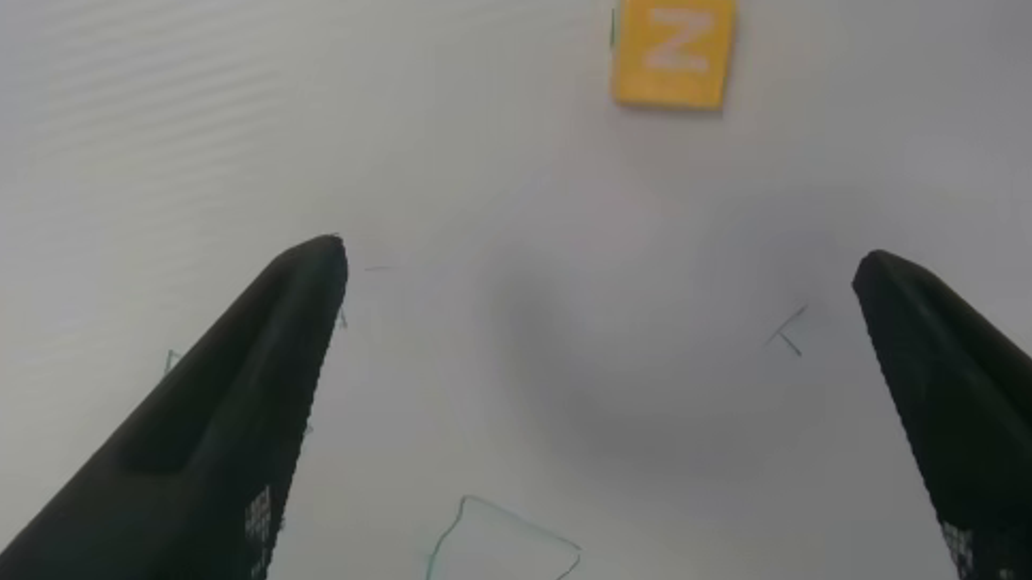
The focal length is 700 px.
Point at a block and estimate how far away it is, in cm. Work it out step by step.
Location: (672, 26)
Edges: (617, 42), (730, 51)
Size in pixels = √((730 − 617)² + (51 − 42)²) = 113 px
Actual size ≈ 3.0 cm
Depth = focal length × actual size / size in pixels = 700 × 3.0 / 113 = 18.6 cm
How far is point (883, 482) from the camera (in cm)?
25.1
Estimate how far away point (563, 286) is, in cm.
22.3
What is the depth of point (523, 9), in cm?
19.5
